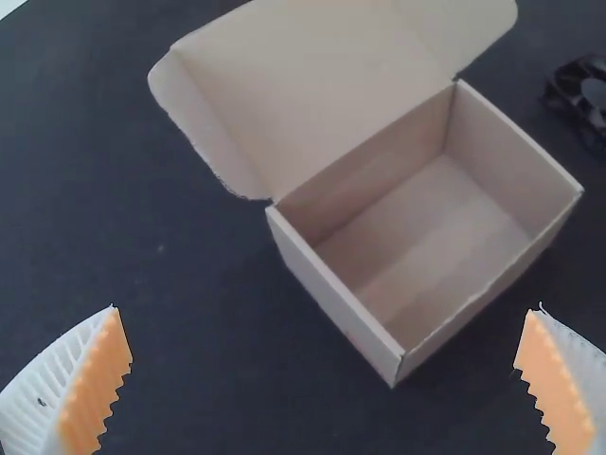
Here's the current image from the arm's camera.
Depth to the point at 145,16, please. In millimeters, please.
574 millimeters
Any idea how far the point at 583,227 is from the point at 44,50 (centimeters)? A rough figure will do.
68 centimeters
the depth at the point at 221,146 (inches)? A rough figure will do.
11 inches
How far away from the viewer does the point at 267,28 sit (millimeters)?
330 millimeters
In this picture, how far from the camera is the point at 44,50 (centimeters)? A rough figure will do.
57 centimeters
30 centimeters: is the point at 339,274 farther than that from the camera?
yes
